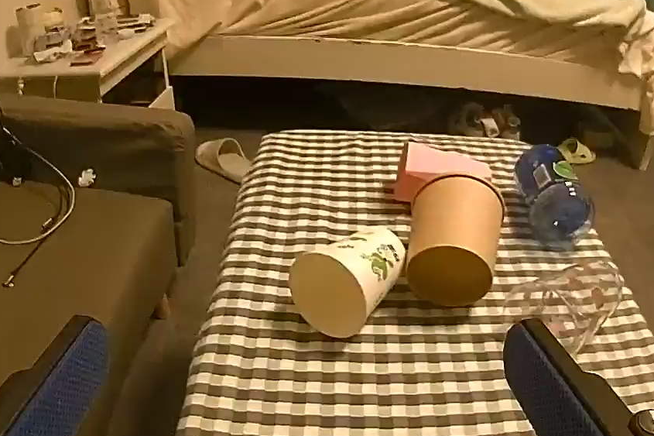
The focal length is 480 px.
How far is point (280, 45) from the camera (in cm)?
147.5
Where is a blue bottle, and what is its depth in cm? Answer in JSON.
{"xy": [562, 211], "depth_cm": 42.3}
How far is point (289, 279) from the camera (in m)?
0.366
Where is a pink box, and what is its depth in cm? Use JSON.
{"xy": [424, 163], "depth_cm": 47.2}
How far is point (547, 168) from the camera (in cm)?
45.2
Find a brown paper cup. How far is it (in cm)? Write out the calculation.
Location: (459, 211)
Endpoints: (441, 304), (464, 174)
Size in pixels = √((464 - 441)² + (304 - 174)²) = 132 px
Real size ≈ 11.2 cm
Distance = focal length · real size / size in pixels = 480 · 11.2 / 132 = 40.7 cm
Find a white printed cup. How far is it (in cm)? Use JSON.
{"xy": [338, 282], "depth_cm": 33.4}
